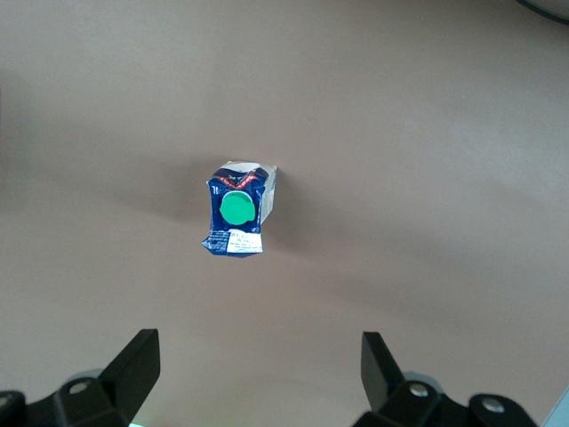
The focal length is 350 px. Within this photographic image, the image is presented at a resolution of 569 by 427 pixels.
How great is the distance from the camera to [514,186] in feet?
1.721

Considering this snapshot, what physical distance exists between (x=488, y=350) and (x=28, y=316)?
2.608ft

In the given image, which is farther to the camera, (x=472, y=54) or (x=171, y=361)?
(x=171, y=361)

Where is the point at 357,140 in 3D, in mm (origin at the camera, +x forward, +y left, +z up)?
(510, -105, 111)

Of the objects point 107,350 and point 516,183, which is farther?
point 107,350

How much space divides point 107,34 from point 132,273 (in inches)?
14.17

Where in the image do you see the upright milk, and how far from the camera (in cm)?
[238,209], 33.6 cm

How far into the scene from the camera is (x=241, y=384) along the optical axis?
2.018ft

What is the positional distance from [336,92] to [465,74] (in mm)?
185

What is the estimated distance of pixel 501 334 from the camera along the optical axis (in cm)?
58.4

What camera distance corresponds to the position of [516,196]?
1.732 ft

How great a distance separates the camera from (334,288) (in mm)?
567

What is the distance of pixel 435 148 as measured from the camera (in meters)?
0.512

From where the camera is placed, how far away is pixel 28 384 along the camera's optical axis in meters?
0.617

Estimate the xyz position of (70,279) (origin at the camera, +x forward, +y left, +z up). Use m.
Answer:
(0.567, 0.359, -0.108)

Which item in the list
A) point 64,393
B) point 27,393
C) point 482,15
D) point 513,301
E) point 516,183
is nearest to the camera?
point 64,393

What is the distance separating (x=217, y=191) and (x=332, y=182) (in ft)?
0.761

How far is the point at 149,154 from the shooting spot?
517 mm
